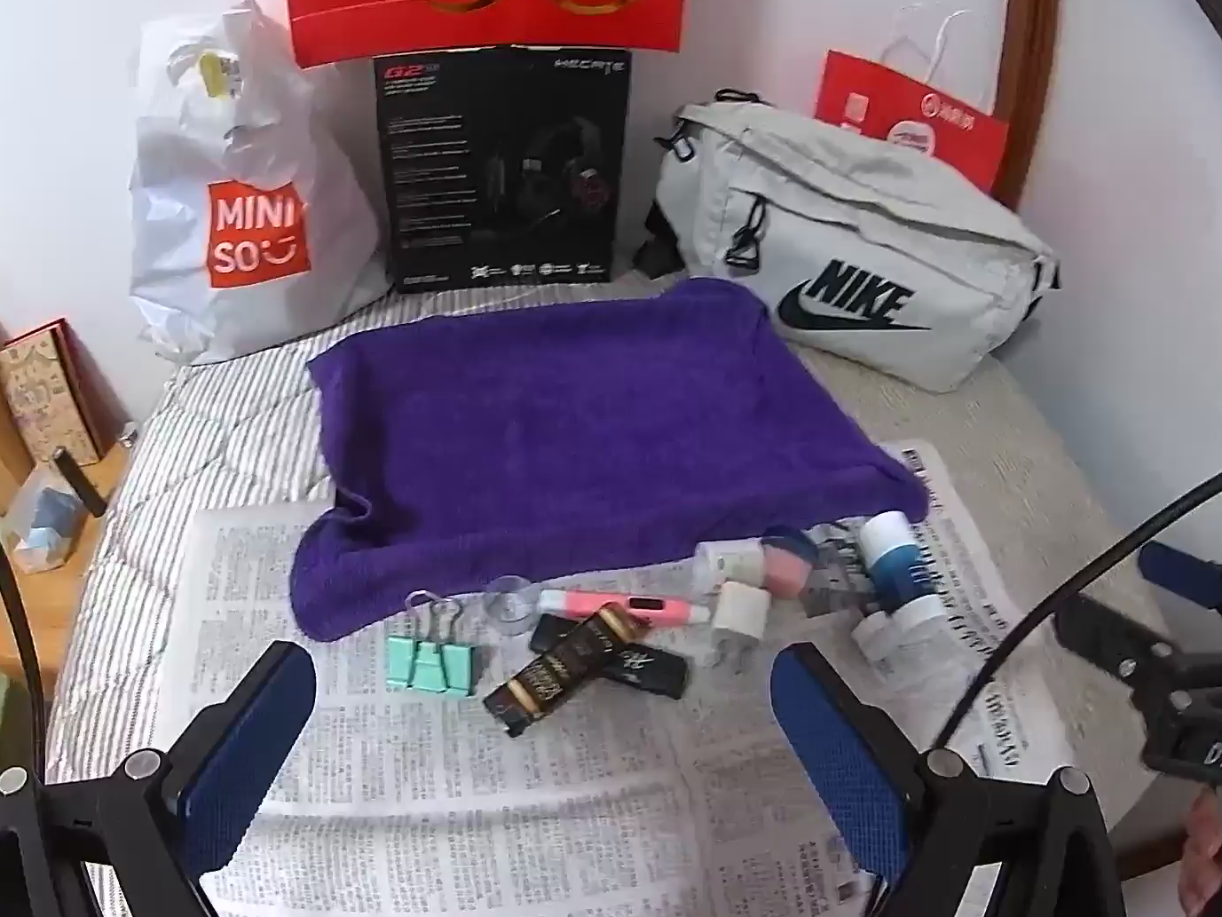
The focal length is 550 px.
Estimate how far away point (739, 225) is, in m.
0.398
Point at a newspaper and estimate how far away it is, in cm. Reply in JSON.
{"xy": [643, 861], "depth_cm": 19.4}
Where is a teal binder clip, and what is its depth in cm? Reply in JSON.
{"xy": [421, 660], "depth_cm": 24.8}
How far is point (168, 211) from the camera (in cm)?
31.6
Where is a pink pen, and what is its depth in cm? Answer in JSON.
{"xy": [664, 612], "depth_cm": 26.7}
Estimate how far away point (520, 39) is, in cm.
31.5
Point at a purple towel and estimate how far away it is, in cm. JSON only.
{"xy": [579, 437], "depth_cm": 36.0}
